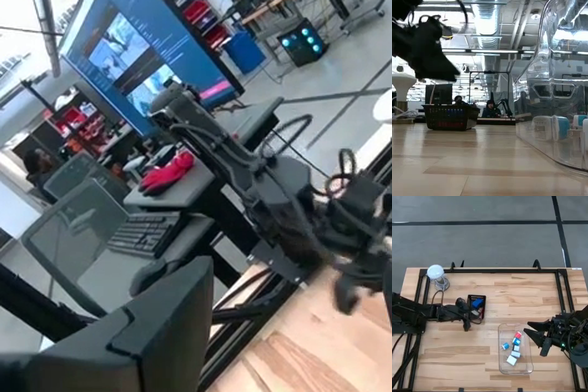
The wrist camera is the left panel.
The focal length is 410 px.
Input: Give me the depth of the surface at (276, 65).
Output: ~553 centimeters
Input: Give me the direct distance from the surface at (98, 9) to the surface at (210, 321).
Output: ~117 centimeters
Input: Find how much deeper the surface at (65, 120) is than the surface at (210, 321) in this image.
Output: ~481 centimeters
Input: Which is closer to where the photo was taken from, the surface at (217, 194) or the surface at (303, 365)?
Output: the surface at (303, 365)
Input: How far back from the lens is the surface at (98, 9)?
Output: ~112 centimeters
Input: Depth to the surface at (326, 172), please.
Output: ~277 centimeters
